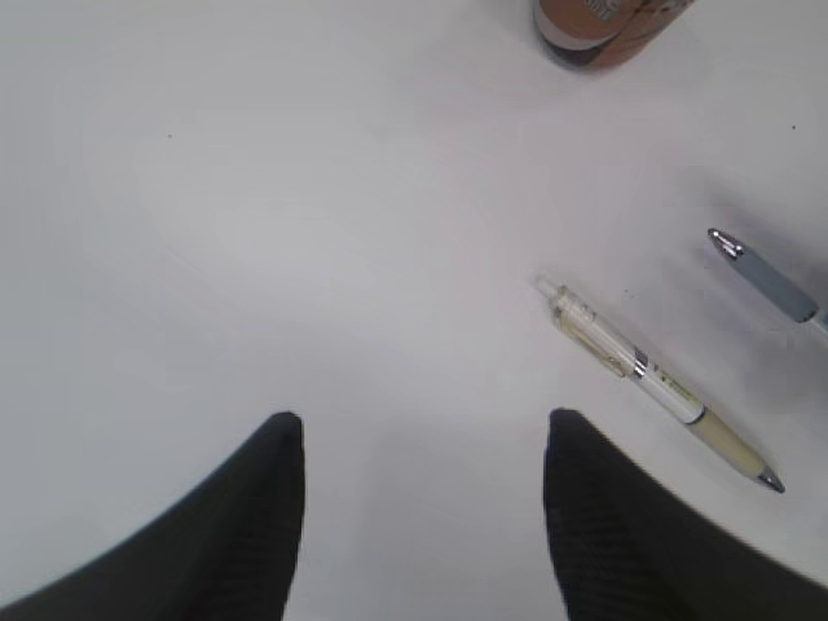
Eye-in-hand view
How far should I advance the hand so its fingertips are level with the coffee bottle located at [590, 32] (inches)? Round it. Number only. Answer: 7
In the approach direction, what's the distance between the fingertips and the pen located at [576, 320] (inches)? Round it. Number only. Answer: 6
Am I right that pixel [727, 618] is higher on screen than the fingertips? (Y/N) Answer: N
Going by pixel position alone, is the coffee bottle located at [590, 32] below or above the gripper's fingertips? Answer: above
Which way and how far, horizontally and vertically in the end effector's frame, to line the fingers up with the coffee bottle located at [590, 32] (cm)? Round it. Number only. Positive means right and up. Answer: [7, 8]
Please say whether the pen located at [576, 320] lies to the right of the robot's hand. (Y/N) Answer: Y
